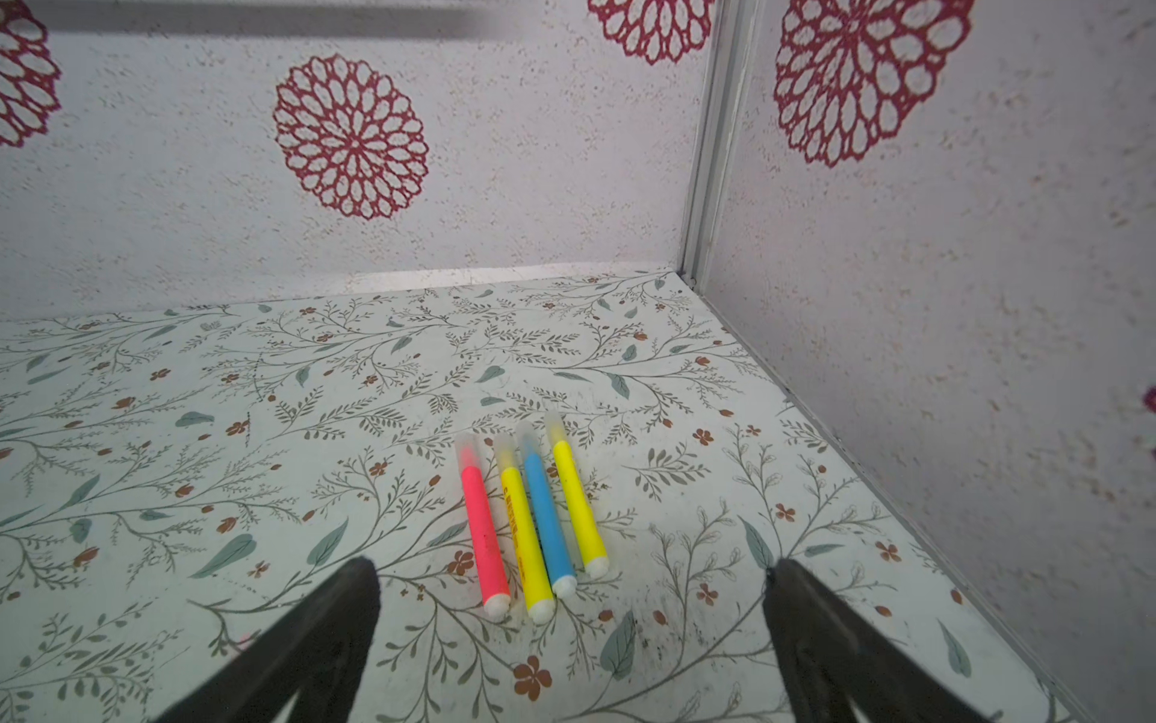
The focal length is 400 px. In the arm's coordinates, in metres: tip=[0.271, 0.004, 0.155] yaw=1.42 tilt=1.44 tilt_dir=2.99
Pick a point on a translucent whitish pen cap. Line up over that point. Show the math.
Translucent whitish pen cap: pixel (466, 452)
Going straight down, the gripper lands: below the image
Gap right in the image: about -0.084 m
Gap up in the image: about 0.170 m
Image right, in the arm's axes = (cos(yaw), sin(yaw)) = (cos(1.42), sin(1.42)) = (0.150, 0.989)
Image up, in the arm's axes = (-sin(yaw), cos(yaw)) = (-0.989, 0.150)
Move = gap right * image right + gap up * image up = -0.084 * (0.150, 0.989) + 0.170 * (-0.989, 0.150) = (-0.181, -0.058) m
New position = tip + move = (0.271, 0.004) + (-0.181, -0.058) = (0.090, -0.054) m
Distance to move = sqrt((-0.181)^2 + (-0.058)^2) = 0.190 m
Lined up to begin with (within 0.02 m)? 0.190 >= 0.02, so no
